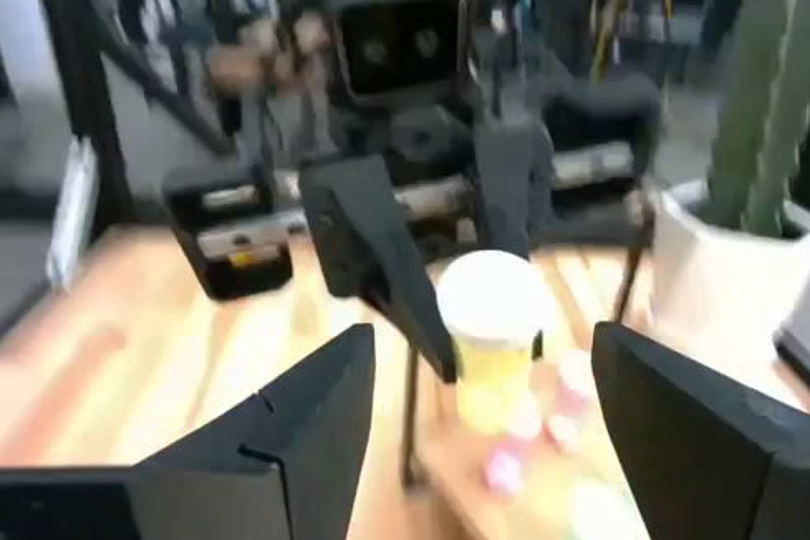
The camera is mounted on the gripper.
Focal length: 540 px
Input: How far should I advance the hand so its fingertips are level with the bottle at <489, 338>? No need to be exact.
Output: Approximately 0.01m.
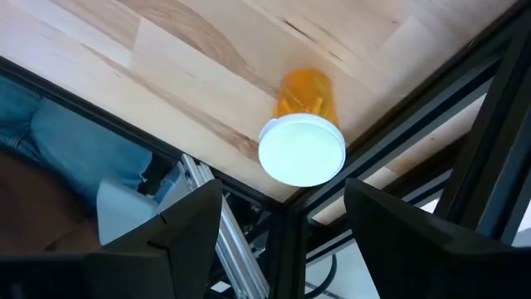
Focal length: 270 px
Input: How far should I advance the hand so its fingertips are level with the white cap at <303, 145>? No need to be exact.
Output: Approximately 0.04m.
